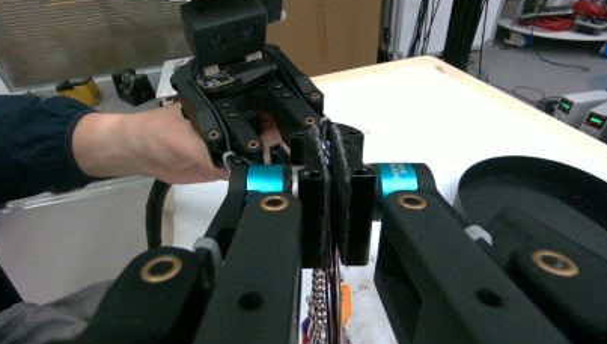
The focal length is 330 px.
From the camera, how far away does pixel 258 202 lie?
7.5 centimetres

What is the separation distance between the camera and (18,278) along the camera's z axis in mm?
1184

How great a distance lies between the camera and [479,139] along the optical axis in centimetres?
45.4

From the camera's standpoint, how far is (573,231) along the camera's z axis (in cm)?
32.1

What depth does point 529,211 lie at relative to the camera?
13.58 inches

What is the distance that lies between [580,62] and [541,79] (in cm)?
46.2

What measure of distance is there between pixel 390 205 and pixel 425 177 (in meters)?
0.02

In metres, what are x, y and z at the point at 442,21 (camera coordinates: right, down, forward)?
(0.719, -0.778, 1.697)

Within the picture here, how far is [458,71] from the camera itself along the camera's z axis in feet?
2.20

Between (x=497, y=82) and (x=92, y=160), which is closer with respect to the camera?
(x=92, y=160)

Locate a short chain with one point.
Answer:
(321, 307)

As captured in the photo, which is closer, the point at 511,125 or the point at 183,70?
the point at 183,70

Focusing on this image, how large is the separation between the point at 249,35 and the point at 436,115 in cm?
40.6

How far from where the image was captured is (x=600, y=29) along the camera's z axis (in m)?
2.32

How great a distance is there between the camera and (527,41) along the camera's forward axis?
2.58m

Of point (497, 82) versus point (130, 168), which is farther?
point (497, 82)

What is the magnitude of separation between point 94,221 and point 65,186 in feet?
4.27

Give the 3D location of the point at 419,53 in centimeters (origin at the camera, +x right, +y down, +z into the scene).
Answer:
(47.0, -48.0, 132.9)
